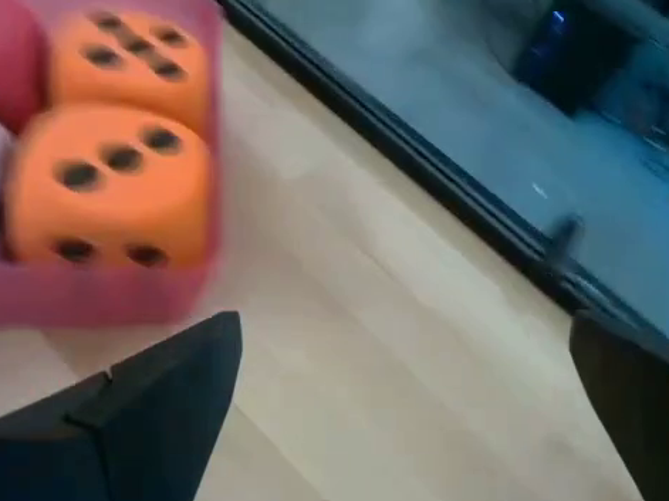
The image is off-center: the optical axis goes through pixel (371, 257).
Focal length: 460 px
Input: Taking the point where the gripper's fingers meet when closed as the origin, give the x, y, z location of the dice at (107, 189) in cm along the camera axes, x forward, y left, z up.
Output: 9.5, 12.7, 4.8
